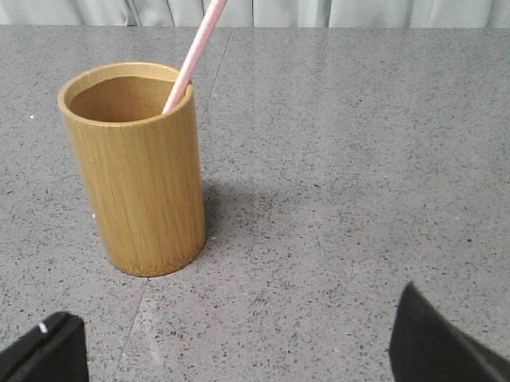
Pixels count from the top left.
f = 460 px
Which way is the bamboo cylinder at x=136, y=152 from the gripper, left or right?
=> Left, I think.
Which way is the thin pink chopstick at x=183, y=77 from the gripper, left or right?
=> Left, I think.
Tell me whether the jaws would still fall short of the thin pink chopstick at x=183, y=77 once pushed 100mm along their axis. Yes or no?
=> Yes
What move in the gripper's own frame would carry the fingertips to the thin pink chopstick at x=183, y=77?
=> Go 32mm to the left, 50mm up and 202mm forward.
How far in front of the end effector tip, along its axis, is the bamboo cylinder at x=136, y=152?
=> 167mm or so.
